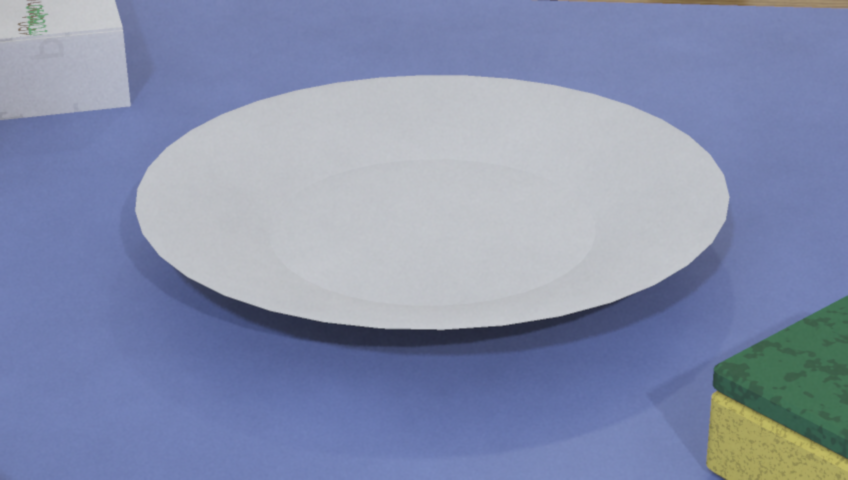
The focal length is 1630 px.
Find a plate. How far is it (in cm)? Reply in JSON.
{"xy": [432, 202], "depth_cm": 47.1}
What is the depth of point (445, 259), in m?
0.439
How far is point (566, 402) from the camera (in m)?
0.383
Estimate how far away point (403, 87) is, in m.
0.518
